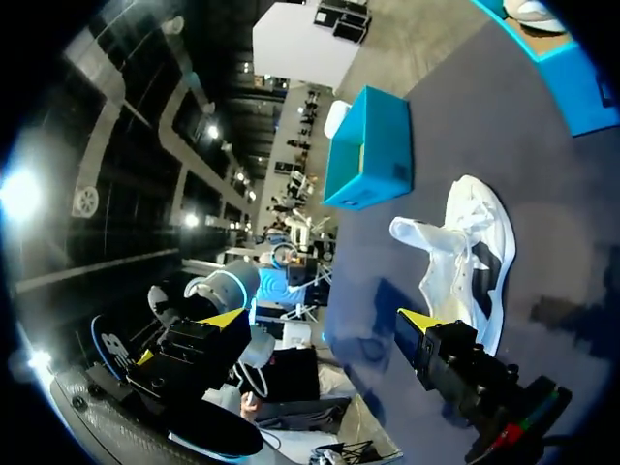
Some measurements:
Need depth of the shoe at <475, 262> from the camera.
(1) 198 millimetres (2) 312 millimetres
(1)

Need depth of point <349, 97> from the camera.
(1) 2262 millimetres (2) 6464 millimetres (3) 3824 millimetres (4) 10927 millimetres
(3)

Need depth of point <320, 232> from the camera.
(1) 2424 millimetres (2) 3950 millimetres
(2)

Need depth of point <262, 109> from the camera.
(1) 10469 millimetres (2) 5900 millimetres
(2)

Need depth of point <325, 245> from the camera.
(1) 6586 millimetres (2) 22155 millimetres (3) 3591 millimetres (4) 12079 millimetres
(3)

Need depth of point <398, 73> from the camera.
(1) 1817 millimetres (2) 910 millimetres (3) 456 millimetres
(1)

